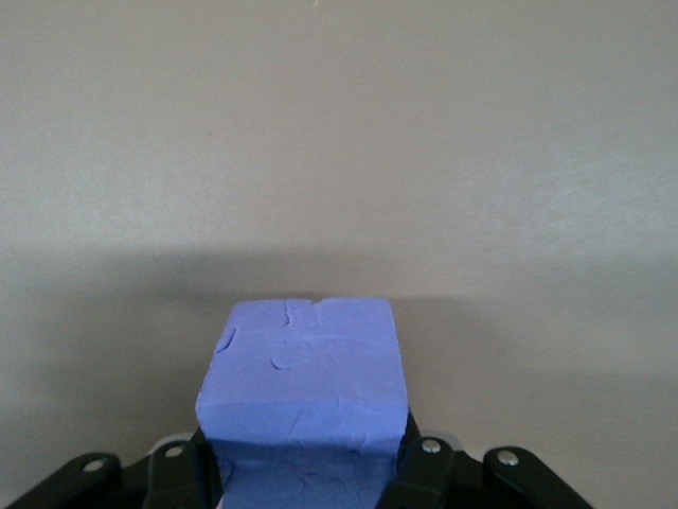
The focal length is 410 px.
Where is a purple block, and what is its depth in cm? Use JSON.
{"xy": [302, 405], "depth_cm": 10.7}
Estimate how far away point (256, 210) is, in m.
0.229
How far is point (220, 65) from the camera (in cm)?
22.8
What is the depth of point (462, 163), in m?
0.212
